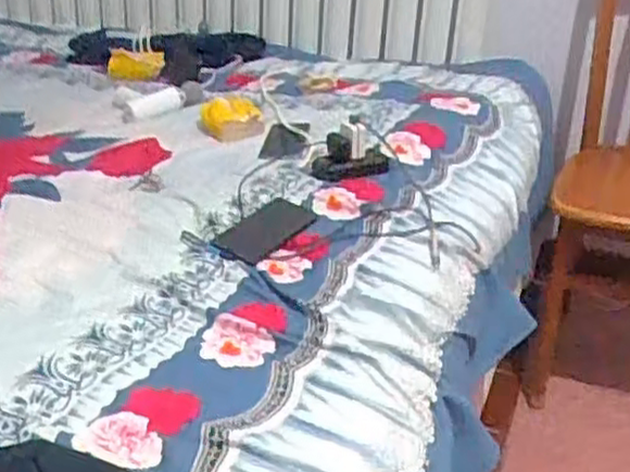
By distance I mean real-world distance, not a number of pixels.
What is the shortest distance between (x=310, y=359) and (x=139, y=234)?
0.296 m

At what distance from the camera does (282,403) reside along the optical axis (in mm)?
788

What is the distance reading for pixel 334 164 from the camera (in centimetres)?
122.1

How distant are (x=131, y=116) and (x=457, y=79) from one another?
64.9 centimetres

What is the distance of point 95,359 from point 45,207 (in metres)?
0.322

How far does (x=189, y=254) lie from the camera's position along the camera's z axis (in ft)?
3.265

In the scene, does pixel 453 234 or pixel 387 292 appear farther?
pixel 453 234

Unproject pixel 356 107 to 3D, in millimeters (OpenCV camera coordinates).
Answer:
(75, -231, 1423)

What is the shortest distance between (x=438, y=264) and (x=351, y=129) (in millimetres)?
280

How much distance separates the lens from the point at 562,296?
1.852 metres

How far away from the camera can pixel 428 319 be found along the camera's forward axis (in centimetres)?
95.0

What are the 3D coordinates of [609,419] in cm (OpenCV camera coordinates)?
(56.0, 35.0, 154.3)

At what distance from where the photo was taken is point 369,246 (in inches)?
41.76

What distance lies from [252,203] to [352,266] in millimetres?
189

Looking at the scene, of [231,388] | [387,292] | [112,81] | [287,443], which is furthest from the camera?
[112,81]

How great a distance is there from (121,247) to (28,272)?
0.393 ft

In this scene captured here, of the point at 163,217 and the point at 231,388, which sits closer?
the point at 231,388

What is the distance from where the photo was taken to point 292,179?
3.890 feet

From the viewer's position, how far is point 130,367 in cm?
79.7

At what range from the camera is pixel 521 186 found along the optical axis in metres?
1.466

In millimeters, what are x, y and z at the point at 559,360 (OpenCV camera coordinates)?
(589, 301, 1944)

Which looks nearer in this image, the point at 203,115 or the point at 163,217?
the point at 163,217

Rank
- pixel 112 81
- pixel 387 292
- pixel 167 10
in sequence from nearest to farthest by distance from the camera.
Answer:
pixel 387 292
pixel 112 81
pixel 167 10
